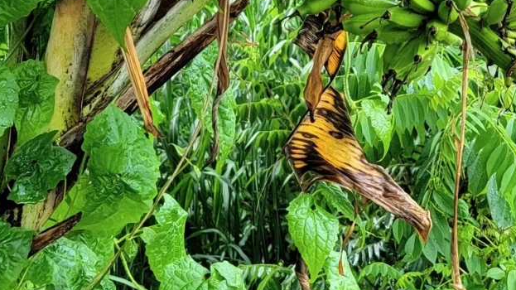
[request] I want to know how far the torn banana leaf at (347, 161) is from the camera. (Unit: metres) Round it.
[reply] 1.72 m
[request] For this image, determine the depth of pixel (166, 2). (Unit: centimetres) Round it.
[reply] 179 cm
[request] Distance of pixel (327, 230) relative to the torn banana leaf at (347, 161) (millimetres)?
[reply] 133 mm
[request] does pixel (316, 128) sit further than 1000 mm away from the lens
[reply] yep
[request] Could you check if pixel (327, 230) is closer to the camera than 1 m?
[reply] nope
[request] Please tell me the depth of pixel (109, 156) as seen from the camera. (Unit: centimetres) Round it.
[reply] 165 cm
